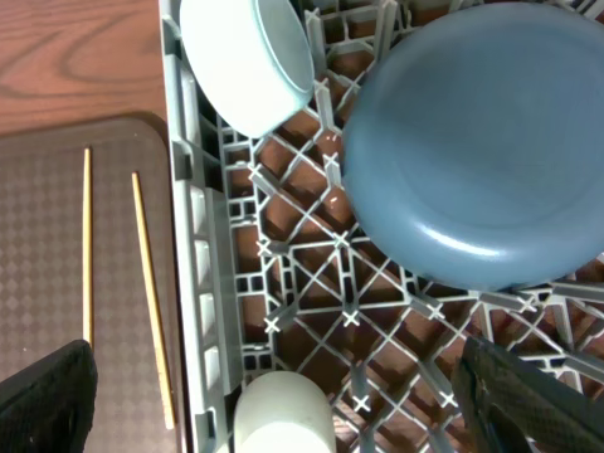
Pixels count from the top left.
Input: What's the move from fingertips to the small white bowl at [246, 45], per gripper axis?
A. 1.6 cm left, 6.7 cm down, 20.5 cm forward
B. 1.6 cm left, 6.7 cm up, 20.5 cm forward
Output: B
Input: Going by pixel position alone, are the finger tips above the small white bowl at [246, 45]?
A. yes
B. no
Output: B
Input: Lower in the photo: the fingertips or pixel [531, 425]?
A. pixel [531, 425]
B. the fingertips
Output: A
